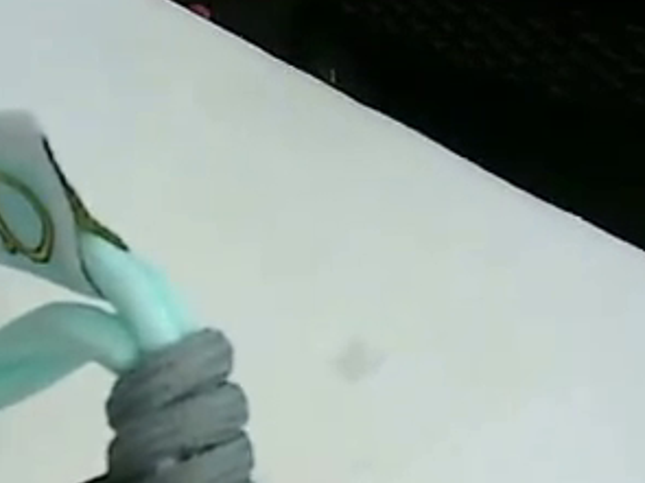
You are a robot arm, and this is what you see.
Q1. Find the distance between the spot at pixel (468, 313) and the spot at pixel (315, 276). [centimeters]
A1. 5.9 cm

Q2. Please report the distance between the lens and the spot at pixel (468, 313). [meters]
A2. 0.375 m

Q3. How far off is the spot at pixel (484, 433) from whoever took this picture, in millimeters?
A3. 350 mm

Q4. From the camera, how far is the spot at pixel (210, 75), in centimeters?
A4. 41.0 cm

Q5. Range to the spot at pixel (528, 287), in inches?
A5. 15.2 in

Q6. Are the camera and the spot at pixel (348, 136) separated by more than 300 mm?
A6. Yes

